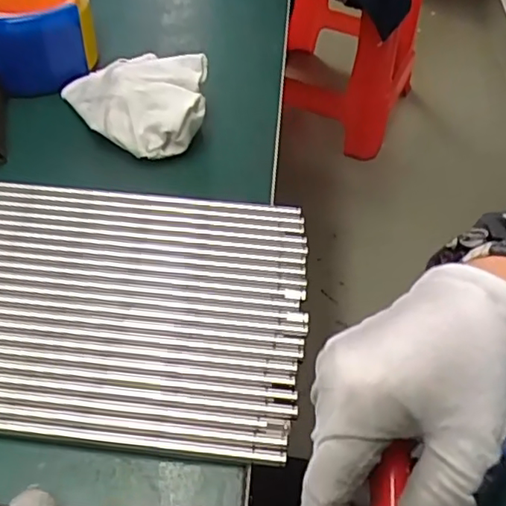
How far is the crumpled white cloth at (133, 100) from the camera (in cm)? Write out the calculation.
Opposite edges: (61, 98), (204, 98)
Actual size ≈ 10.2 cm
Apparent size = 204 − 61 = 143 px
Focal length ≈ 580 px
Distance from the camera = focal length × actual size ÷ apparent size = 580 × 10.2 ÷ 143 = 41.4 cm
